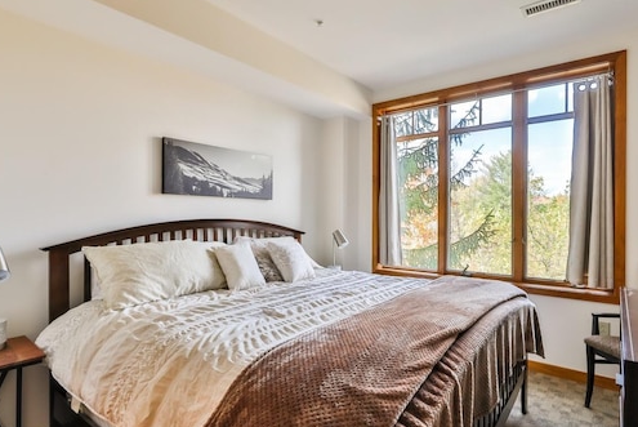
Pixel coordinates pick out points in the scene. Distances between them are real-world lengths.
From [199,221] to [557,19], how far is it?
316 cm

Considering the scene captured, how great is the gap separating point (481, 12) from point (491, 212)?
1.74 meters

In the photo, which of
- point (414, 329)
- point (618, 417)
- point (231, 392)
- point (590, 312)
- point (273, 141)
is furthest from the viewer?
point (273, 141)

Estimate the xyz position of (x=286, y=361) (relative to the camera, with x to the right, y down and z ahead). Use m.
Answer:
(-0.10, 0.49, 1.21)

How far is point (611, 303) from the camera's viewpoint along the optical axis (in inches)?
105

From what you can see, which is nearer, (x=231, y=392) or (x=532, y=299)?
(x=231, y=392)

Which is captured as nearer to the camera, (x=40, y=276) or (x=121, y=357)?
(x=121, y=357)

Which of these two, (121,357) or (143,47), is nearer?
(121,357)

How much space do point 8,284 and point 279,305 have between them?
154 centimetres

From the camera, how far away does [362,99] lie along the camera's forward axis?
4.08 meters

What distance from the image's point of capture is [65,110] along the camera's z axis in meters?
2.45

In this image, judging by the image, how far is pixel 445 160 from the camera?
3.69 meters

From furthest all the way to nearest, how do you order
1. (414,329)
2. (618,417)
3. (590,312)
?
(590,312) → (618,417) → (414,329)

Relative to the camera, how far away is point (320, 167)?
171 inches

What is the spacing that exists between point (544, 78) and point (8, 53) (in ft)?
12.5

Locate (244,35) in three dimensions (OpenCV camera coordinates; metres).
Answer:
(-0.55, -1.34, 2.83)

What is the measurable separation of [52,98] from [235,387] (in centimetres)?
222

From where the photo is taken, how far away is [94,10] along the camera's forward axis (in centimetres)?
220

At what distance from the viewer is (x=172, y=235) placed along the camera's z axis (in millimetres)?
2938

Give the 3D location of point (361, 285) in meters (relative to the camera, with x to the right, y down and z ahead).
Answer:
(0.31, 0.52, 2.59)

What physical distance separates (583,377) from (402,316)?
2.20 meters

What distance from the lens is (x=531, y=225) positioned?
3.14 meters

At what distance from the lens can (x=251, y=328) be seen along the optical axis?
1.61m
